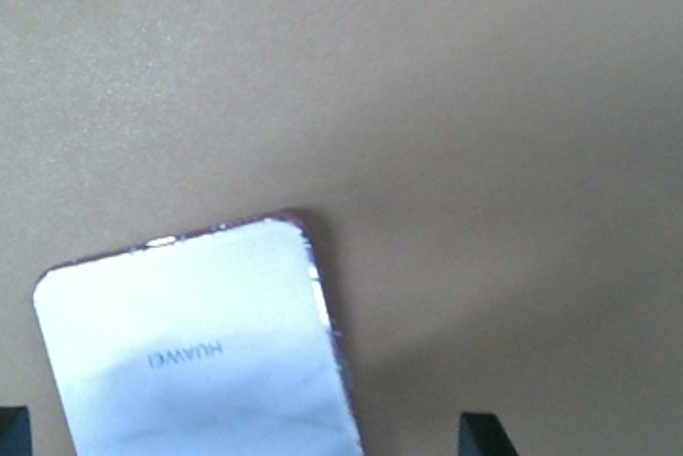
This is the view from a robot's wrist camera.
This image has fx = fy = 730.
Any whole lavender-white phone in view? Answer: yes
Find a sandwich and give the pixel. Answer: I don't see the sandwich anywhere in the frame.
